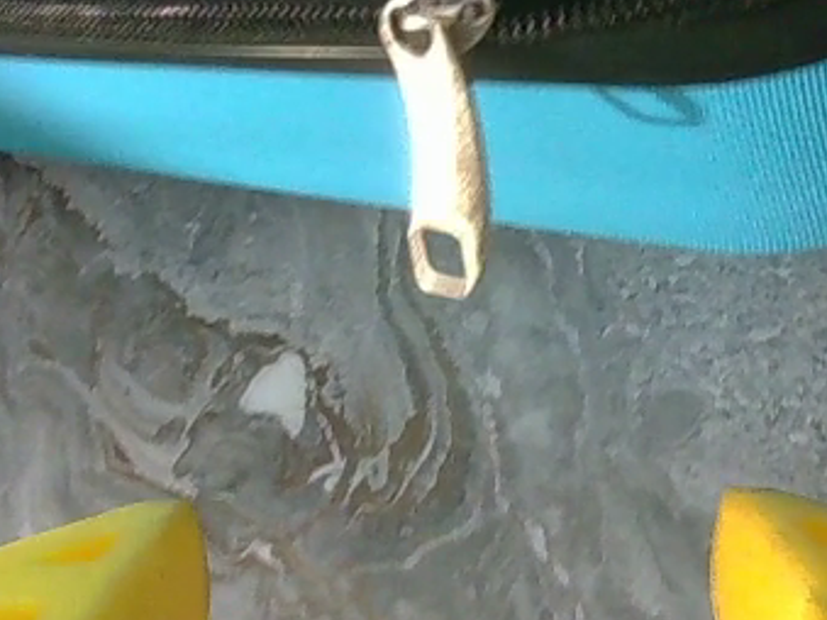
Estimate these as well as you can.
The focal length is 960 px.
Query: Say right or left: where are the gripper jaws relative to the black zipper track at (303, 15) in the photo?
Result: right
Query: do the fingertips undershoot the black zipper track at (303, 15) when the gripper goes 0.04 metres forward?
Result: Yes.
